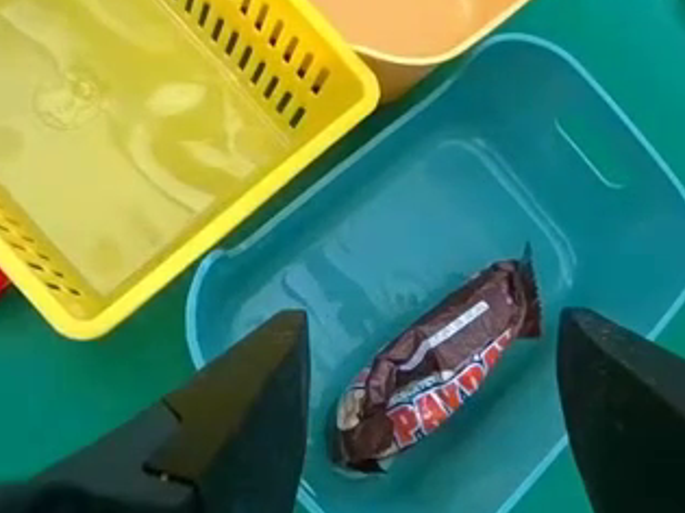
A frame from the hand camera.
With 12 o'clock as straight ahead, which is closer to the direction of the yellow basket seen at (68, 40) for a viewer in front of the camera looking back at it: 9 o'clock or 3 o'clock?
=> 3 o'clock
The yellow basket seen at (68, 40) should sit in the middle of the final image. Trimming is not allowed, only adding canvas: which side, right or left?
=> left
